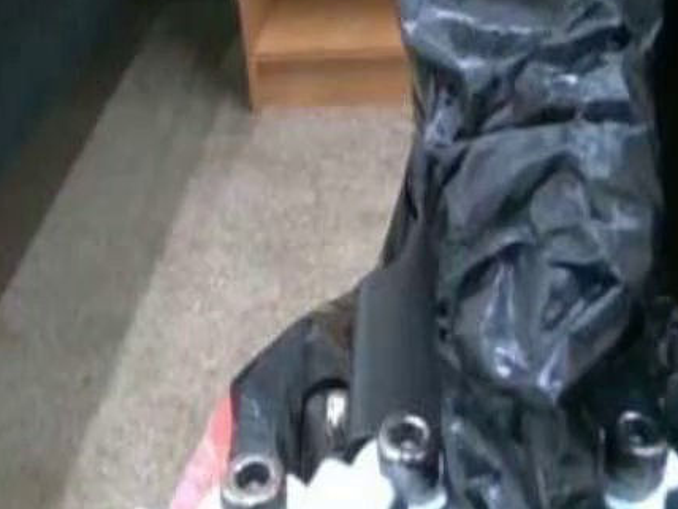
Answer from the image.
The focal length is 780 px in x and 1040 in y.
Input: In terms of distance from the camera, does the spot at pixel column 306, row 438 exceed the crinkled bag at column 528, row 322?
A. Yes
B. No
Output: A
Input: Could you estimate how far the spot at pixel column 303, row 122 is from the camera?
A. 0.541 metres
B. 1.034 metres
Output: B
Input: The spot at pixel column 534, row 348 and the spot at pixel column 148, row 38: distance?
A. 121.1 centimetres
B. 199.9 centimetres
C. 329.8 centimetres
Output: A
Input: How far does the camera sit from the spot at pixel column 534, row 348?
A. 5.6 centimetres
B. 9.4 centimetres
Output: B
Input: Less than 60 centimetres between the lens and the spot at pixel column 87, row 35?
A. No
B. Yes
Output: A
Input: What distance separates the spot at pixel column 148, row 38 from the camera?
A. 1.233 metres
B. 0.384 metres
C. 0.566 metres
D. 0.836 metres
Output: A
